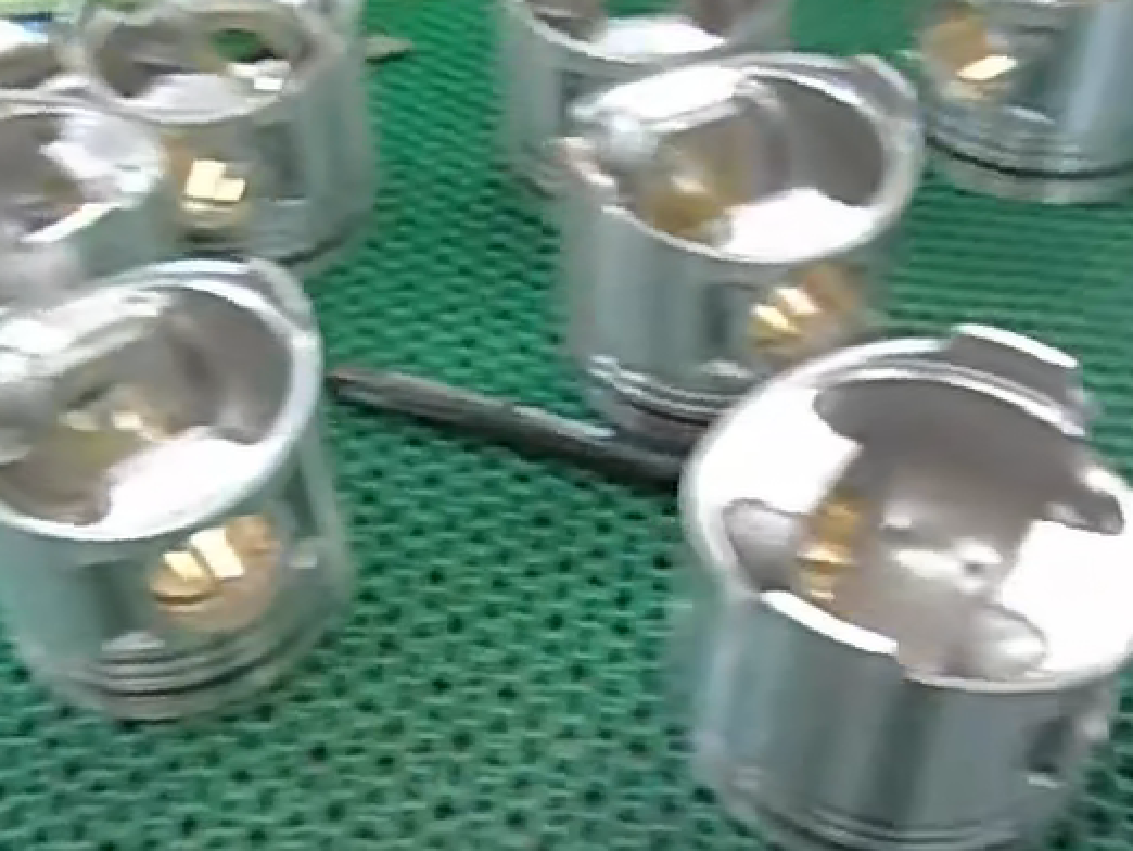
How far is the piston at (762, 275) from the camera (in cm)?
49.1
